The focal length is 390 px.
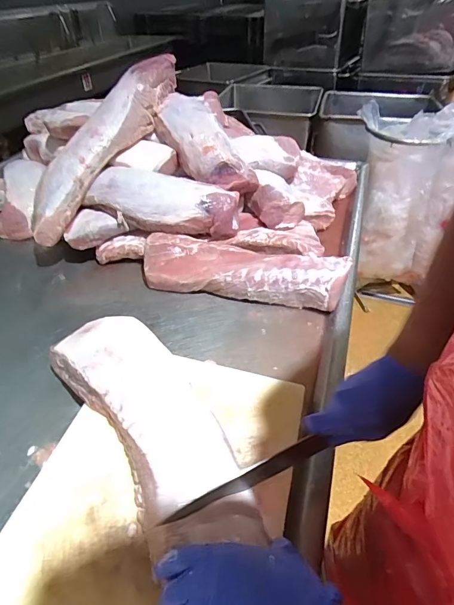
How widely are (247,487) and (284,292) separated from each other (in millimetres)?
384

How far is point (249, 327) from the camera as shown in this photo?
72.1cm

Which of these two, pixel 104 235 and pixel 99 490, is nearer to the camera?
pixel 99 490

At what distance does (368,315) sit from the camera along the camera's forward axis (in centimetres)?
194.0

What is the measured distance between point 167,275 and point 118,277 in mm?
141

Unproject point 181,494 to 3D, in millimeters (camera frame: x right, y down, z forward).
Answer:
(-48, 201, 406)

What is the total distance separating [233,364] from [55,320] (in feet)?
1.160

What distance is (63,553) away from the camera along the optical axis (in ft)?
1.384

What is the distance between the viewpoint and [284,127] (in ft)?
7.943

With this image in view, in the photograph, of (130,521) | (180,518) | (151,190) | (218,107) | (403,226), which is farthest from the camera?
(403,226)

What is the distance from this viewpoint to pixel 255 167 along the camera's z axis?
37.52 inches

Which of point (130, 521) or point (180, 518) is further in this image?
point (130, 521)

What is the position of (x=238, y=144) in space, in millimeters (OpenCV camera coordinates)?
(27, -371, 911)

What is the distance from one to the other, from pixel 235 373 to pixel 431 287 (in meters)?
0.310

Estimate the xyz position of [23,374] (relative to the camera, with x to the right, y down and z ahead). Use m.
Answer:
(-0.340, 0.121, 0.648)

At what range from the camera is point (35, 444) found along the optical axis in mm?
544

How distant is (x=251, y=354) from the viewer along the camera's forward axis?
0.664 m

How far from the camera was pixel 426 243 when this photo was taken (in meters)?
1.848

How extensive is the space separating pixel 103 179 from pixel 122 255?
161mm

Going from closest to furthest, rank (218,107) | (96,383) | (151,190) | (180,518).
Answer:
1. (180,518)
2. (96,383)
3. (151,190)
4. (218,107)

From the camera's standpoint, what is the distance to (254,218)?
897 mm

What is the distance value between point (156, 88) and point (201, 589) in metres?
0.933

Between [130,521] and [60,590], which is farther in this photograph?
[130,521]
